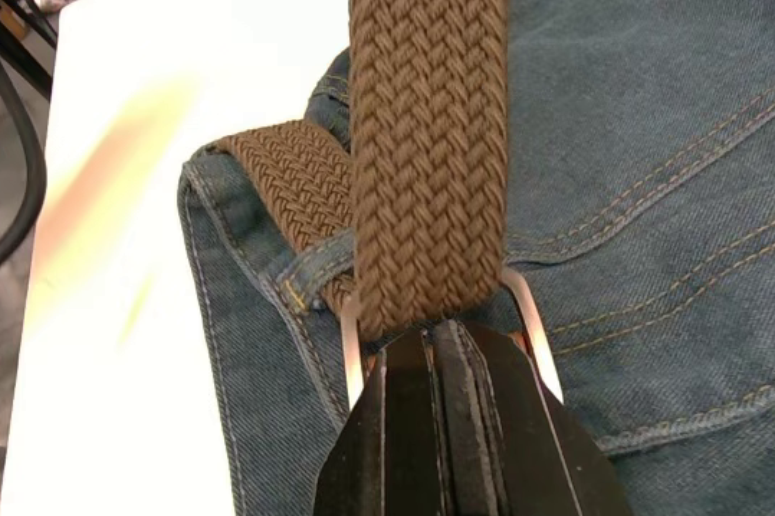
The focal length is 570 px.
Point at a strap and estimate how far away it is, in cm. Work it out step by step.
Location: (430, 9)
Opposite edges: (352, 145), (505, 145)
Size in the image = 505 - 352 = 153 px
Physical size ≈ 2.3 cm
Depth = focal length * physical size / size in the image = 570 * 2.3 / 153 = 8.6 cm
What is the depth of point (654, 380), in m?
0.127
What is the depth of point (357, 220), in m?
0.088
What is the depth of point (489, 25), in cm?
8.2
